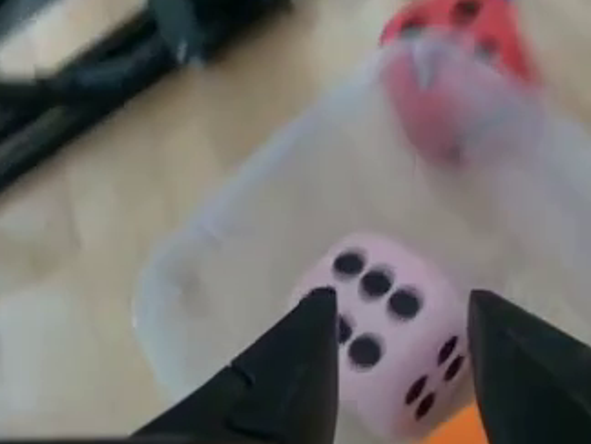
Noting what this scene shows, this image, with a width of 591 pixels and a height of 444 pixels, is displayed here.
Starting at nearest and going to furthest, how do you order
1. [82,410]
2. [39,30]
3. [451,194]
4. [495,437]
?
1. [495,437]
2. [451,194]
3. [82,410]
4. [39,30]

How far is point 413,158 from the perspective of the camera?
0.405 metres

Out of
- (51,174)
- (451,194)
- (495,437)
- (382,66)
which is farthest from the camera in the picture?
(51,174)

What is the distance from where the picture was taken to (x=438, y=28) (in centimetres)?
33.9

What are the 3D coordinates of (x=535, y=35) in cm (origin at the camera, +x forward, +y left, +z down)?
(40.4, -17.0, -13.2)

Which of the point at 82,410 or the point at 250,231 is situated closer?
the point at 250,231

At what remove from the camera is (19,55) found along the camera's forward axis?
0.647m

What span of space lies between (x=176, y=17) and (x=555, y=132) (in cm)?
33.0

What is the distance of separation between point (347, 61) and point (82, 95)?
235 mm

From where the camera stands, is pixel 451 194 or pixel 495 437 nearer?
pixel 495 437

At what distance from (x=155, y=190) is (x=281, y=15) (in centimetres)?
18.5

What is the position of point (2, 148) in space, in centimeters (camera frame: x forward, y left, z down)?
(58.6, 27.3, -6.9)

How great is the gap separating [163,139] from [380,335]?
314 mm

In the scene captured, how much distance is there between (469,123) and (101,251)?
322 mm

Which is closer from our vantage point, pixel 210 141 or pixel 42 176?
pixel 210 141

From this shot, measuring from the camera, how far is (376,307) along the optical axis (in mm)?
285

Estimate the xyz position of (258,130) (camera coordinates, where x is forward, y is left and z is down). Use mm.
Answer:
(481, 28, -73)

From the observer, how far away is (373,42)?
0.463 meters

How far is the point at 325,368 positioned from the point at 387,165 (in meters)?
0.344

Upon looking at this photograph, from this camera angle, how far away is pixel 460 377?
31.1cm

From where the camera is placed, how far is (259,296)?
349 millimetres

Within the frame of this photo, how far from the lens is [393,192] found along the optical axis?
40.7 centimetres

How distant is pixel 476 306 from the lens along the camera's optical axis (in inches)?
3.97
